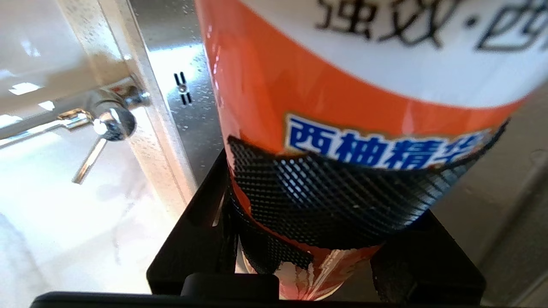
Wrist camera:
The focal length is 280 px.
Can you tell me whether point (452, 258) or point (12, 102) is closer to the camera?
point (452, 258)
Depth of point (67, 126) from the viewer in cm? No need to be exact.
35 cm
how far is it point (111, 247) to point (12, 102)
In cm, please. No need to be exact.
34 cm
